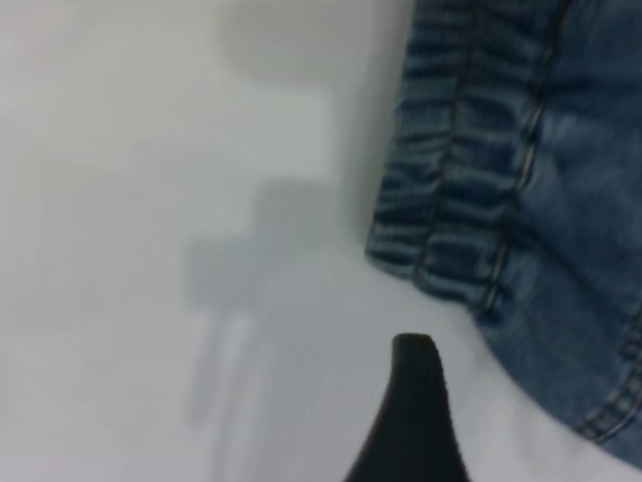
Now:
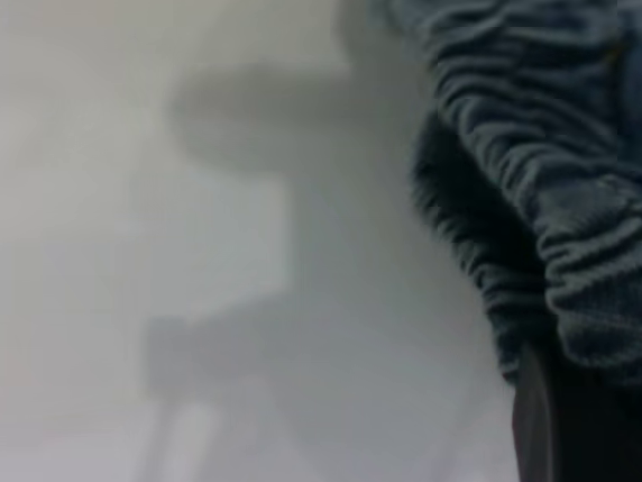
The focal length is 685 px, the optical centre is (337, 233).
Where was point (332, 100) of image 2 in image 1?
out of view
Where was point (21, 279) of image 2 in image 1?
[90, 81]
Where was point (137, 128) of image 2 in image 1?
out of view
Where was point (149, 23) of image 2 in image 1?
out of view
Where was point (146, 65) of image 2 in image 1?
out of view
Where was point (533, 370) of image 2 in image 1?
on the gripper
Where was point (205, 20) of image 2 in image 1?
out of view
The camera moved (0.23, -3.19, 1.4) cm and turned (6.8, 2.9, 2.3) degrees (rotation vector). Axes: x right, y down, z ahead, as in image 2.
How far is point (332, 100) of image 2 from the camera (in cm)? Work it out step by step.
Same point in image 1: out of view, so can't triangulate
Estimated depth ≈ 20.4 cm
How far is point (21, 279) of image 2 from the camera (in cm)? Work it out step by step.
Same point in image 1: (90, 81)
Lens distortion: small
With the camera's turn undone = (90, 81) rotated by (-6.8, -2.9, -2.3) degrees = (51, 173)
Disparity in y = 173 − 279 = -106 px
Pixels from centre = 173 − 233 = -60 px
Depth = (focal length × move down − pixels from centre × move ahead) / disparity = (685 × (-3.19) − (-60) × 1.4) / (-106) = (-2185.15 − (-84)) / (-106) = -2101.15 / (-106) = 19.8 cm
